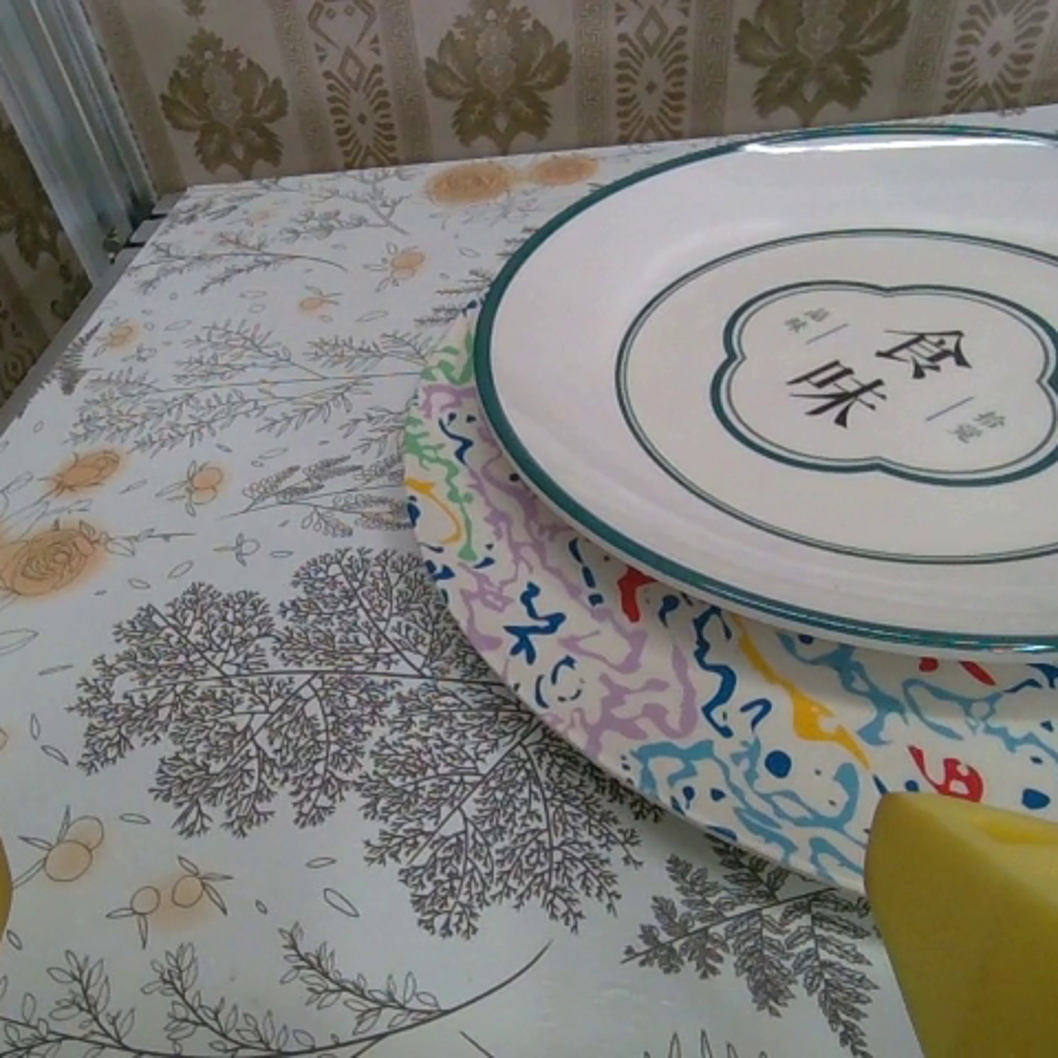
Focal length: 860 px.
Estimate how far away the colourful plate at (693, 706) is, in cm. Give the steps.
Physical size: about 14.7 cm
Edges: (403, 473), (1053, 819)
Size in the image = sqrt((1053 - 403)^2 + (819 - 473)^2) = 736 px
Depth = focal length * physical size / size in the image = 860 * 14.7 / 736 = 17.2 cm
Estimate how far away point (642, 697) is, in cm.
17.0
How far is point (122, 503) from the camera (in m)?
0.27
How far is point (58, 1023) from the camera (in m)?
0.16
